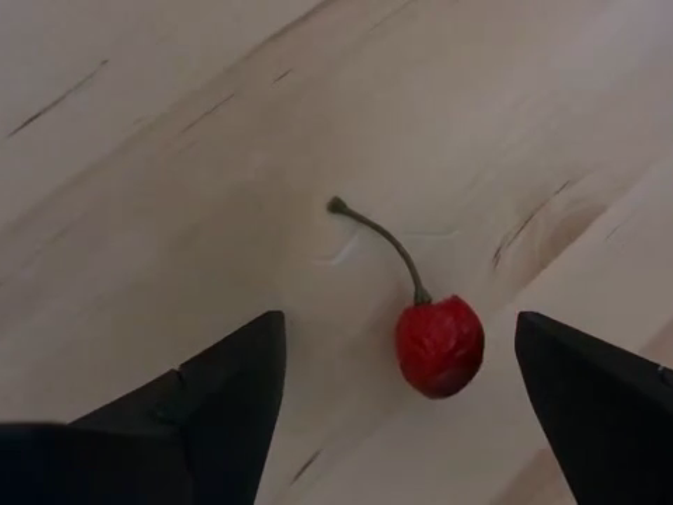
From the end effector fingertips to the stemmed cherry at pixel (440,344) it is 13 millimetres.
